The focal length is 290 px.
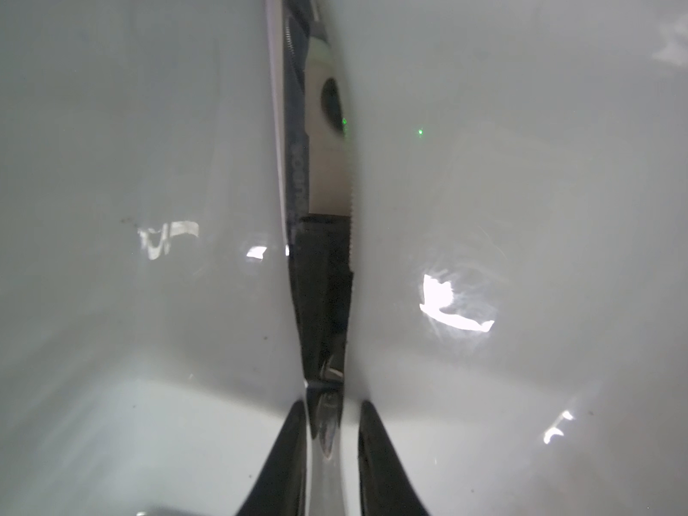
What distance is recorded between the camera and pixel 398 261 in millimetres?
69

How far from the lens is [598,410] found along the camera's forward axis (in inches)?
3.60

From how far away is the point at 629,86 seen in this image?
0.05 meters

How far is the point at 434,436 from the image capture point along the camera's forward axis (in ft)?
0.33

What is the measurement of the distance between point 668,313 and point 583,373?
24mm

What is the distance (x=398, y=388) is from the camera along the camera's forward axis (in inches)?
3.50

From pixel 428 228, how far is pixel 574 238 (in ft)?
0.11

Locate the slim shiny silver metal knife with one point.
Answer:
(327,179)

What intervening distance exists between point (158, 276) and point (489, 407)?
0.10 meters

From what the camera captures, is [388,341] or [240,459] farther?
[240,459]

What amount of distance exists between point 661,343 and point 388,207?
0.271 feet

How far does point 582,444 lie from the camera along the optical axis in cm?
9.9

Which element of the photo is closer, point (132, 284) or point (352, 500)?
point (132, 284)

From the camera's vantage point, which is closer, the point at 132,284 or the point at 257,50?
the point at 257,50

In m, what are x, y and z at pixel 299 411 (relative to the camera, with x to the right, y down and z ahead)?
(-0.014, 0.044, 0.089)

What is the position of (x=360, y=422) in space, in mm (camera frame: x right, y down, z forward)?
(5, 47, 89)

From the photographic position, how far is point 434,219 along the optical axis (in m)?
0.07

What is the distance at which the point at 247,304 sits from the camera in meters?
0.08
